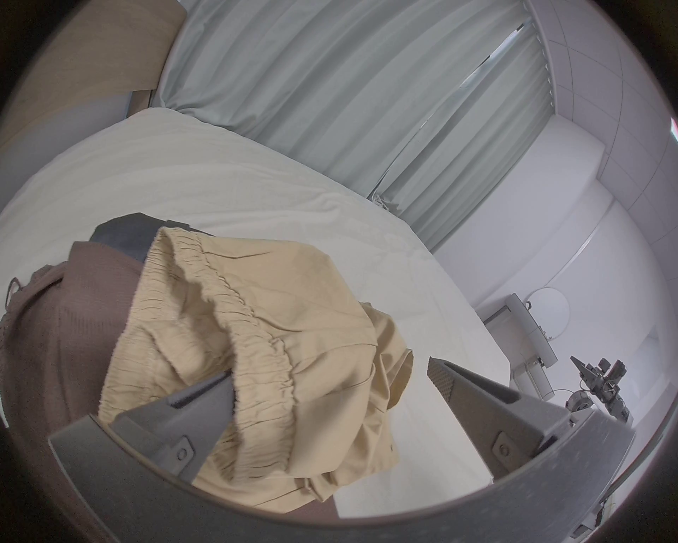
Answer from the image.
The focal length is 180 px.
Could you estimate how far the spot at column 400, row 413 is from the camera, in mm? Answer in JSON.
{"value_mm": 231}
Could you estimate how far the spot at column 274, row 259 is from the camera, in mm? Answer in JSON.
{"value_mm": 202}
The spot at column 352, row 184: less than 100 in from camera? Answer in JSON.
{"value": true}
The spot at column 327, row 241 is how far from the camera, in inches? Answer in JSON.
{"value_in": 17.6}
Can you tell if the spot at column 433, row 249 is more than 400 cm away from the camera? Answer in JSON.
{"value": false}
